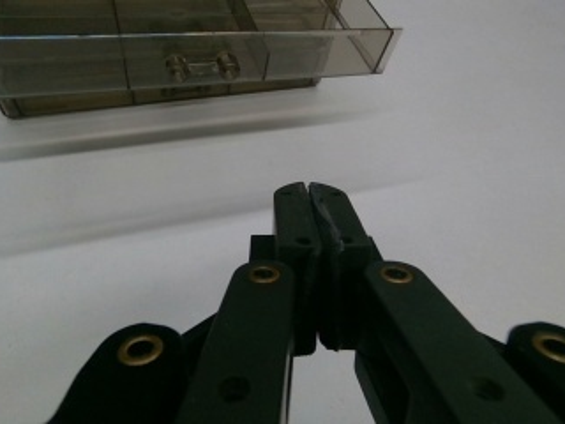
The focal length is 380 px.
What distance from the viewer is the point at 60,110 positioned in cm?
26.1

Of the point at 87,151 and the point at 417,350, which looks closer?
the point at 417,350

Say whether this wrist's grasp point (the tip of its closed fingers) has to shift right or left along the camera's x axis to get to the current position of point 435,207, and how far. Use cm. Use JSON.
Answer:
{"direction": "right", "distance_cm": 9.9}

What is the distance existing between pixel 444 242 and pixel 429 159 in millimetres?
76

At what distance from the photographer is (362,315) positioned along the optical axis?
8.0cm

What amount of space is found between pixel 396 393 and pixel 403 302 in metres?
0.02

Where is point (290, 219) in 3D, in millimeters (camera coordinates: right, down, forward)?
(2, 2, 95)

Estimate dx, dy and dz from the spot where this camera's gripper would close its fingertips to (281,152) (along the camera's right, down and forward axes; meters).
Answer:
(-0.010, -0.045, 0.166)

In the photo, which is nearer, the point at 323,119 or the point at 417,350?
the point at 417,350

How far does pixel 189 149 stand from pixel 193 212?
2.08 inches

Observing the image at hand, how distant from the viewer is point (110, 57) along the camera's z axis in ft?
0.57

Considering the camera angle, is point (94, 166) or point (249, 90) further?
point (249, 90)

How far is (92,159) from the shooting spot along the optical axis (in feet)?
0.81

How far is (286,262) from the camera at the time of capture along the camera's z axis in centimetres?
8.4

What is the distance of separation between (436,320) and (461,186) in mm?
255

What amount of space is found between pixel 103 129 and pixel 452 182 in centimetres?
25.6

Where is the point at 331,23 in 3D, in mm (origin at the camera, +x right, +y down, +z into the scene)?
(34, -132, 269)

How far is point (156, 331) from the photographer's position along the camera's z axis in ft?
0.21

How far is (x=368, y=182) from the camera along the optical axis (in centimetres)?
27.5

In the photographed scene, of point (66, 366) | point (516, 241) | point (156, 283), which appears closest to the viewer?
point (66, 366)

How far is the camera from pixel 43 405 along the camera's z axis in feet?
0.55

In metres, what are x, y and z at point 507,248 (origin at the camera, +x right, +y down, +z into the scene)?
(0.155, 0.025, 0.264)

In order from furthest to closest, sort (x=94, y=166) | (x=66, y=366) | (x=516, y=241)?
(x=516, y=241)
(x=94, y=166)
(x=66, y=366)

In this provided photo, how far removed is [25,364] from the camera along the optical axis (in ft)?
0.57

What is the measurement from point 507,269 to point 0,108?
348mm

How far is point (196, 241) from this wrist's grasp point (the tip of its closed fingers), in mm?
130

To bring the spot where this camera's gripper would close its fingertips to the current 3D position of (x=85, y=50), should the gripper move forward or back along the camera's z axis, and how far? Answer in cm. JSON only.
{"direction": "forward", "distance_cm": 5.6}
